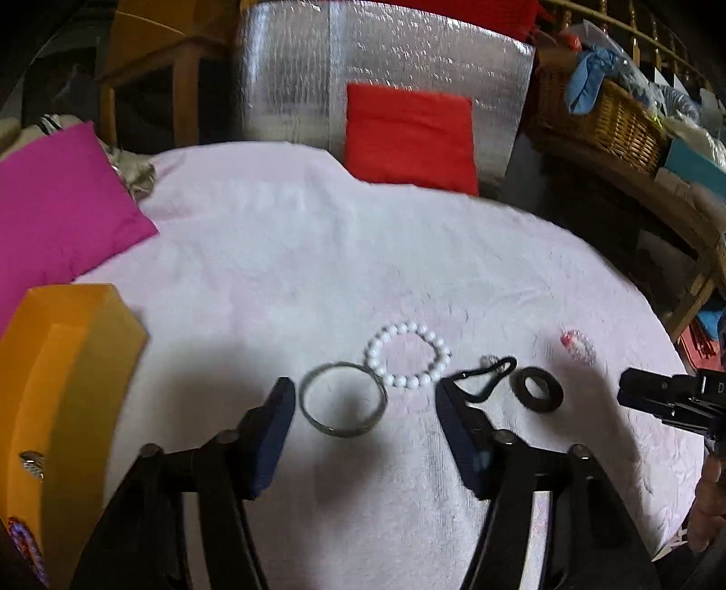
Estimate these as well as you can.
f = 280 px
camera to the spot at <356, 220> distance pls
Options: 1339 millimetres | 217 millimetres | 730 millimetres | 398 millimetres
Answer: 398 millimetres
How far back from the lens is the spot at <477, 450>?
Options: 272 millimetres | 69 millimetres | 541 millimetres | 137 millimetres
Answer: 69 millimetres
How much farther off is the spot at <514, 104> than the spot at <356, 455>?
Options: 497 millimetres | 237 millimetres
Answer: 497 millimetres
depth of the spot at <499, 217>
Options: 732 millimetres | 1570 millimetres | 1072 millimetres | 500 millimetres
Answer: 500 millimetres
